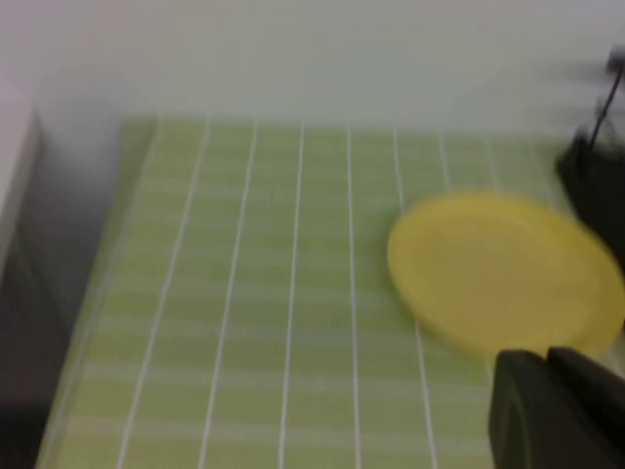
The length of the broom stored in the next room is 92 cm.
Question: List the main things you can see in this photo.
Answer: Yellow plate, green tiled surface, pale wall, dark gripper parts

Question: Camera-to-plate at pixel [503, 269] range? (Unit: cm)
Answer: 47.9

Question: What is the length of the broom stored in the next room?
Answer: 92 cm

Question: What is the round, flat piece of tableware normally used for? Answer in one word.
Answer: Serving

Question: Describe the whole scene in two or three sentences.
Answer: A yellow plate sits towards the right on a green surface marked with a grid of pale lines. A plain pale wall runs along the back, and there is a grey area at the left. Dark objects show at the right edge and in the bottom right corner, and the picture is dim and blurry.

